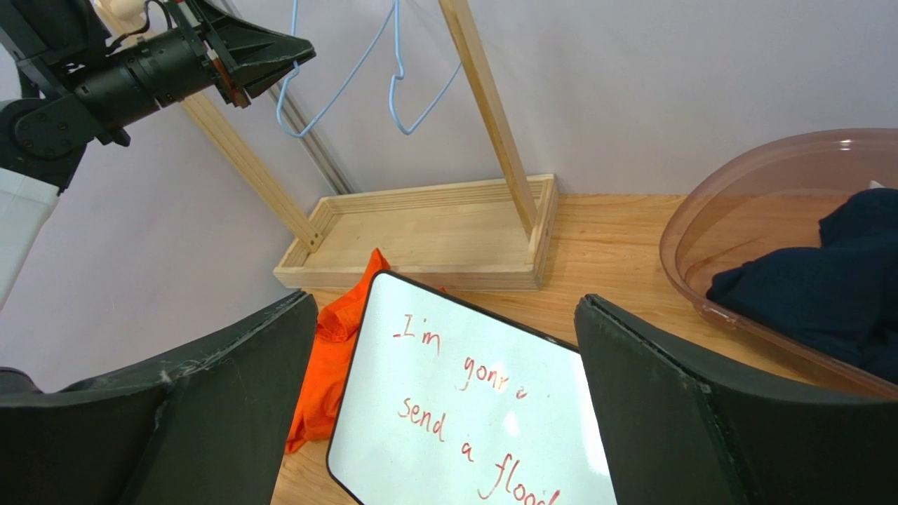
| the board seen at 466,428 L/R of the jaws | Right. |
| forward distance from fingertips along the tool axis to the board seen at 466,428 | 3.2 inches. |
